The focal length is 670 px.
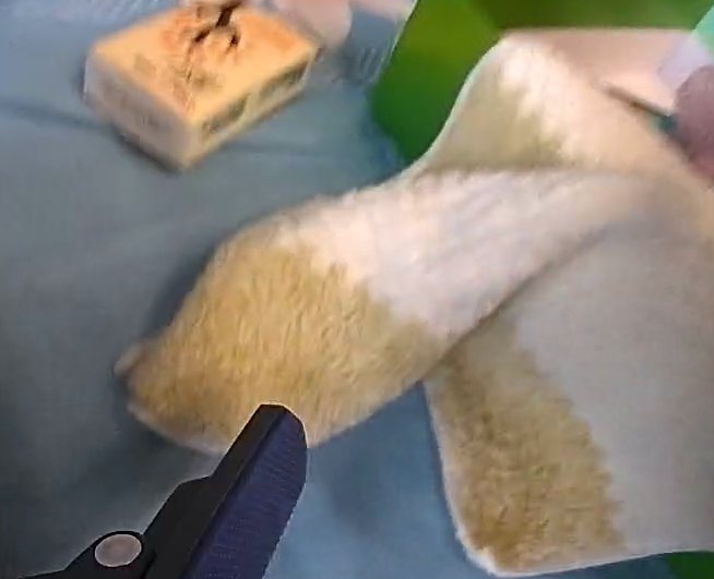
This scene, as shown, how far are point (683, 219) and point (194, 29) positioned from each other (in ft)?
0.557

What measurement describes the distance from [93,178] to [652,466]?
7.35 inches

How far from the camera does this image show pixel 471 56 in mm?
196

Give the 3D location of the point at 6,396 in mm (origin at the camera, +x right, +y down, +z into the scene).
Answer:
(-99, 30, 168)

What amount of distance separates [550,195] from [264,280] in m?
0.068

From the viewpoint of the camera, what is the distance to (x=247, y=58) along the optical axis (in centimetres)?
21.8

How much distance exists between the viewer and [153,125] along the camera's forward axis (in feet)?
0.673

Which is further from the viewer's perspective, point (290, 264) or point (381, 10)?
point (381, 10)

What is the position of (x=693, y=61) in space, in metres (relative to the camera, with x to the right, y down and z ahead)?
(0.178, -0.124, 0.314)

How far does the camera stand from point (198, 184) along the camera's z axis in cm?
21.8

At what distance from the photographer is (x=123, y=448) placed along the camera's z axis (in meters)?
0.170

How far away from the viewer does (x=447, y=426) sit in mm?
179

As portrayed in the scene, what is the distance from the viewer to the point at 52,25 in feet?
0.790

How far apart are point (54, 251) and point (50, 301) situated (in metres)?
0.017

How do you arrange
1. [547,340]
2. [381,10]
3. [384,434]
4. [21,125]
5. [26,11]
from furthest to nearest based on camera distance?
[381,10], [26,11], [21,125], [384,434], [547,340]

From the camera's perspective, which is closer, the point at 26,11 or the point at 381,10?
the point at 26,11

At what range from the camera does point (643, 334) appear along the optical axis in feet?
0.469

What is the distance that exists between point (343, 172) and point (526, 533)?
0.445 feet

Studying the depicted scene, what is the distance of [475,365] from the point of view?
172mm

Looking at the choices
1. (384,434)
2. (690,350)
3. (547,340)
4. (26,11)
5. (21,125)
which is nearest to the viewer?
(690,350)

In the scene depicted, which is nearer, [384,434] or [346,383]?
[346,383]

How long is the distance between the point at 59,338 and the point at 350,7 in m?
0.195

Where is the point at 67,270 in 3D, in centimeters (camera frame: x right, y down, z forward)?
(-8.9, -0.4, 19.1)
